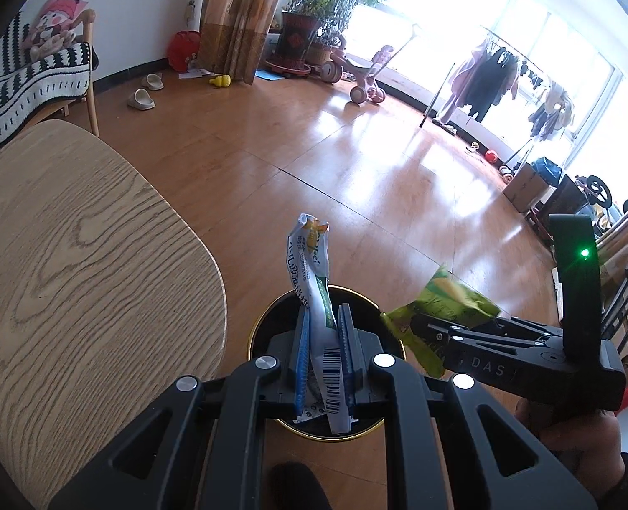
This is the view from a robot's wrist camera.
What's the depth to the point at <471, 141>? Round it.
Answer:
Maybe 238 cm.
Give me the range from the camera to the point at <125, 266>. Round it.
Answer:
I'd say 14 cm.
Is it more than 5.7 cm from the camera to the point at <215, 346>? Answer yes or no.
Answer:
yes
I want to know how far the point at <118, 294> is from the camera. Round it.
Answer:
Depth: 13 cm.
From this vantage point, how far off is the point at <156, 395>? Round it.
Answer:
Approximately 11 cm.
